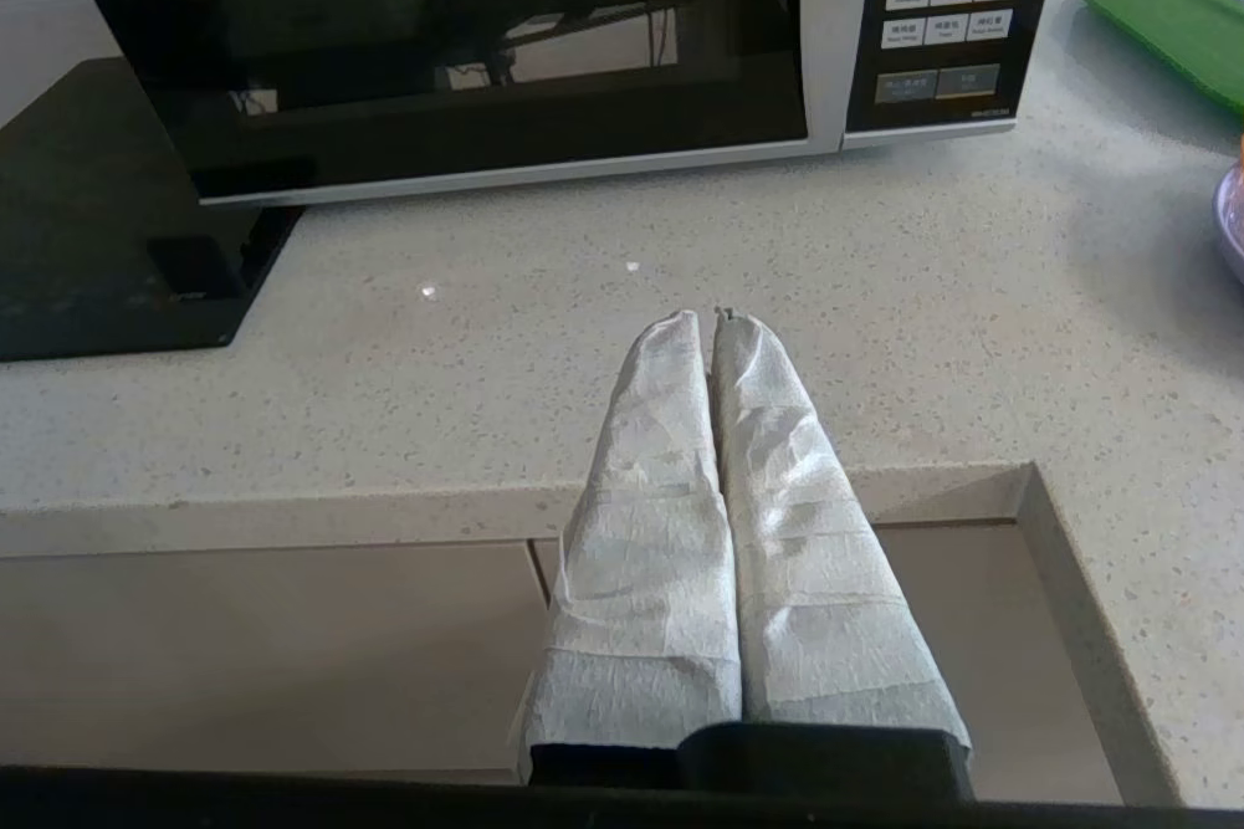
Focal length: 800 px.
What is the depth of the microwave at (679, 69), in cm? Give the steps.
Physical size ≈ 48.5 cm
Edges: (133, 69), (1025, 69)
Apparent size = 1025 − 133 = 892 px
Distance = focal length × physical size / apparent size = 800 × 48.5 / 892 = 43.5 cm
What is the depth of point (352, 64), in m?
0.430
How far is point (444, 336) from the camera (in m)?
0.414
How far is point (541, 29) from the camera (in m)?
0.420
